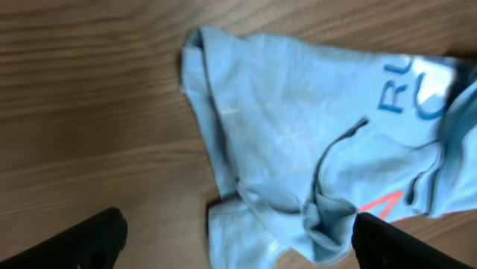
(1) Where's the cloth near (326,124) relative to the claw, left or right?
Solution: Right
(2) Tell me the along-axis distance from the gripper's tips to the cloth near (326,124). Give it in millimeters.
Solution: 117 mm
